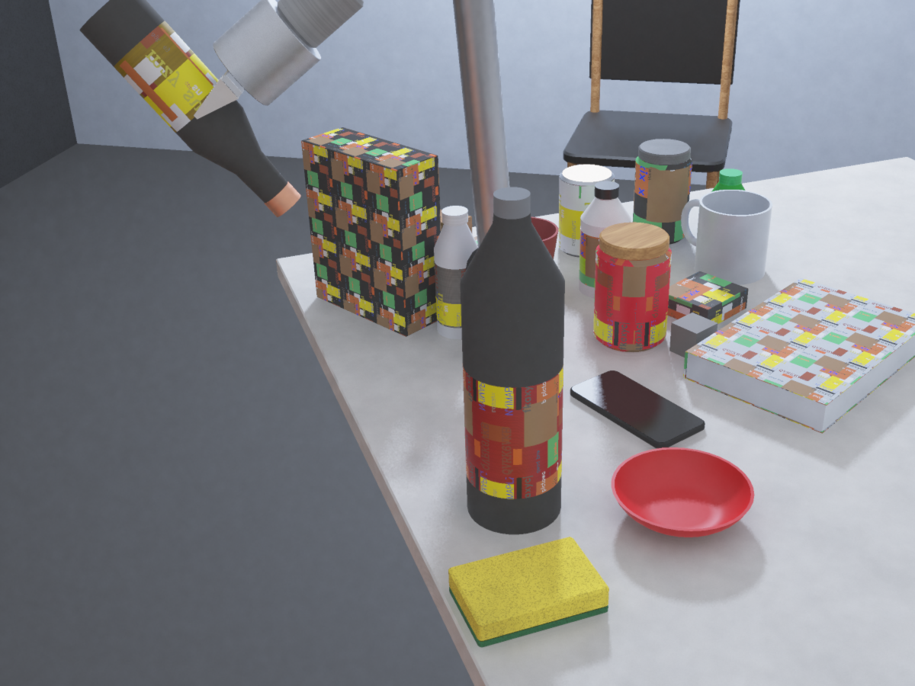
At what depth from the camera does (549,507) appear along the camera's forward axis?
101.8 centimetres

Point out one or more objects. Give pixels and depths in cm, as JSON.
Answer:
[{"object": "box", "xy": [706, 297], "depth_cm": 136.0}, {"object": "block", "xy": [690, 332], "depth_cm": 127.0}]

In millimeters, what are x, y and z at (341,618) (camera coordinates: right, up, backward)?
(-222, -530, -2162)

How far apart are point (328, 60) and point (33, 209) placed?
48.06 inches

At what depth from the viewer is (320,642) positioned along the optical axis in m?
2.11

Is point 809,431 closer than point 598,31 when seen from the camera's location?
Yes

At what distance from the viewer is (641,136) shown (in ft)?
10.48

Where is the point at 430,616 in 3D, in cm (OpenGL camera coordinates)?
(-5.2, -52.5, -216.0)

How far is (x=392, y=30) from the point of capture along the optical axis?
415.5cm

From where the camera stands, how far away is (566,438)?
3.779 ft

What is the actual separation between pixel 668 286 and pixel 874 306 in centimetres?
24.8

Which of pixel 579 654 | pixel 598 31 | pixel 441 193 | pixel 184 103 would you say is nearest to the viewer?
pixel 579 654

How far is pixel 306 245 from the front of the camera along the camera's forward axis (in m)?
3.74

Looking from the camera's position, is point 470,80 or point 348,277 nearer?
point 470,80

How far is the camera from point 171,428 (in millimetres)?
2774

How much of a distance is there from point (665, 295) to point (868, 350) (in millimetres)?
227

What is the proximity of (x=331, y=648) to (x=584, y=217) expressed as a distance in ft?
3.53

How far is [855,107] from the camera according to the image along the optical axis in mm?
3844
